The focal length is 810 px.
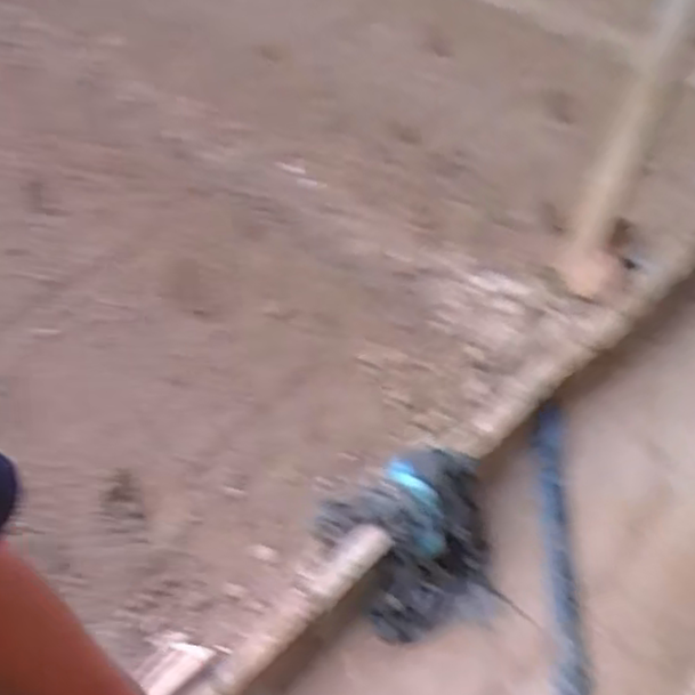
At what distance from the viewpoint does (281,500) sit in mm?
1800

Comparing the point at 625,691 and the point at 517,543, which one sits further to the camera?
the point at 517,543

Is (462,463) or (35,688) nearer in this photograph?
(35,688)

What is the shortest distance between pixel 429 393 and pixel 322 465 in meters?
0.335

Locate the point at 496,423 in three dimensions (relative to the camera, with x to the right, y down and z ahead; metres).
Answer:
(0.330, 0.180, 1.800)

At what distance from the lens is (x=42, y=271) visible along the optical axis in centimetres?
243.7

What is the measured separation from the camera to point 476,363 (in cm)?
213.6

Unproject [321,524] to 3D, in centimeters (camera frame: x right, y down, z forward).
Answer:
(-5.6, 38.0, 167.4)

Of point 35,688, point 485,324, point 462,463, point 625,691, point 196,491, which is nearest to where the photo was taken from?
point 35,688

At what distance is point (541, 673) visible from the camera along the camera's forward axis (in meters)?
1.487

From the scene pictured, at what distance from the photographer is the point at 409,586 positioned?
156.5cm

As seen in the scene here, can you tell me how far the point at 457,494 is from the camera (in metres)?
1.591

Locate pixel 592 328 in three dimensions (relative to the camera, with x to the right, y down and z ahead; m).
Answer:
(0.646, -0.035, 2.194)

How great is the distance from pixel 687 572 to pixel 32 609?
159.1 centimetres

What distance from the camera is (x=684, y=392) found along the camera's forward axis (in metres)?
2.178

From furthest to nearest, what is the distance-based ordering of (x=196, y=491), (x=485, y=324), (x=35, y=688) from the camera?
(x=485, y=324) > (x=196, y=491) > (x=35, y=688)

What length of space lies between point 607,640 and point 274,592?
2.246 ft

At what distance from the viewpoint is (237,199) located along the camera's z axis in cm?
275.2

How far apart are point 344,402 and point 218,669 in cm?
96.1

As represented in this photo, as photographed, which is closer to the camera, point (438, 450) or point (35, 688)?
point (35, 688)

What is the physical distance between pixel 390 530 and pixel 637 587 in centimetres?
56.7

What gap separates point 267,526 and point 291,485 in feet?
0.502

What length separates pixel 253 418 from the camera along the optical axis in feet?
6.803
